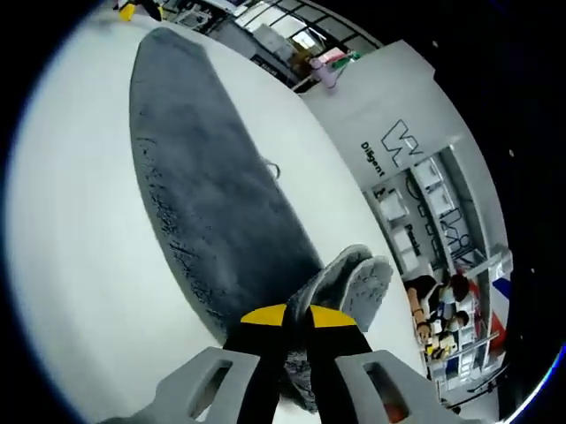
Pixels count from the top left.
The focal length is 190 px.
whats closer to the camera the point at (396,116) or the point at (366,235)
The point at (366,235).
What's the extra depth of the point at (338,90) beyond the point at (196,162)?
1.92m.
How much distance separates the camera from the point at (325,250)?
0.28m.
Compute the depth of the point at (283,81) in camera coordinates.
1.99m.
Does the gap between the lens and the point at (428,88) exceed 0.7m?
Yes.
